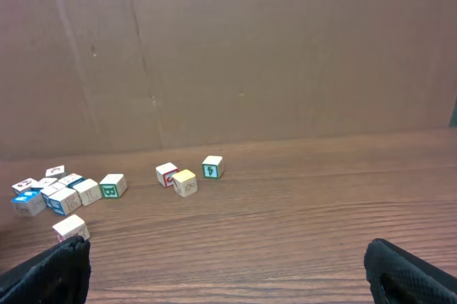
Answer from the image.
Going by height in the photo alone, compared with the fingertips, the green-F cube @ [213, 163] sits higher.
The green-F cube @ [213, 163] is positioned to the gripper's left.
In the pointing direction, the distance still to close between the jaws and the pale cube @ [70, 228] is 0.209m.
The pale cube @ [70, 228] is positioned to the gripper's left.
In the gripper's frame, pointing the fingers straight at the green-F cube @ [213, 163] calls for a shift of 0.039m to the left and 0.150m down.
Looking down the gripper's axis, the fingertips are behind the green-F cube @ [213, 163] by 0.359m.
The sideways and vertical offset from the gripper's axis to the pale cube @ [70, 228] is 0.216m to the left and 0.170m down.
